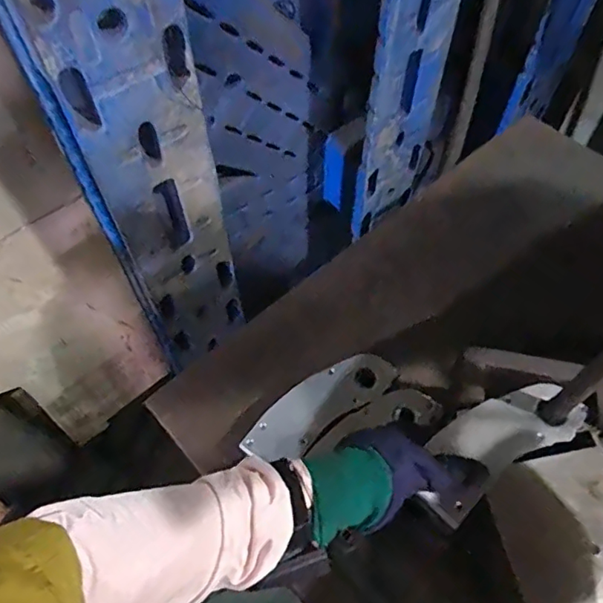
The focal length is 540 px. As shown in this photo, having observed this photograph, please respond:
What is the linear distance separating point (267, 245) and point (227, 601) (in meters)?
0.825

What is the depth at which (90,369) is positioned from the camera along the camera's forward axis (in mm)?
1092

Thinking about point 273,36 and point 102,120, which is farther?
point 273,36

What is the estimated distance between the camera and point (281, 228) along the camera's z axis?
1084 millimetres

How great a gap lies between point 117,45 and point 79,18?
4.4cm

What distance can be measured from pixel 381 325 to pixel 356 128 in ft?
1.538

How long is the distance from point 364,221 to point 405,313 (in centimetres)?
35.2

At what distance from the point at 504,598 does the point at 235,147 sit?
0.703 meters

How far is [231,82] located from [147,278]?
30.5 cm

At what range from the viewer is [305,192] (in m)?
1.048

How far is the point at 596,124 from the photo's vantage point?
1.321 metres

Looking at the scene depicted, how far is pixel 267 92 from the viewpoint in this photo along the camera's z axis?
81.9cm

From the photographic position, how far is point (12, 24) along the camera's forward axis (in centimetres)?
52.5

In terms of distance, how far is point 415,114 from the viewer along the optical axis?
2.891 feet

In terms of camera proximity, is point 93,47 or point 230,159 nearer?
point 93,47

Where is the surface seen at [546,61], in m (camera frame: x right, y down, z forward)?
(0.476, -0.467, 1.040)

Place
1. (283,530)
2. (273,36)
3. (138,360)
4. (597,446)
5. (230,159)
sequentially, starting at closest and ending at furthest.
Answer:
(283,530), (597,446), (273,36), (230,159), (138,360)

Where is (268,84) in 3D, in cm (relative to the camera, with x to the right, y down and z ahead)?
(-5.0, -32.8, 80.9)

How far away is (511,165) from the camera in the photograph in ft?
2.809

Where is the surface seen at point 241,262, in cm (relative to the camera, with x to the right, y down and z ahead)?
(-12.2, -7.9, 108.9)

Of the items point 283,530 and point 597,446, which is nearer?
point 283,530

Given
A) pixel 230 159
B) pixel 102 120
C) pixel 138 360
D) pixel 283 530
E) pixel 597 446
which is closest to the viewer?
pixel 283 530

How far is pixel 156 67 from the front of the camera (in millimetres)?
539
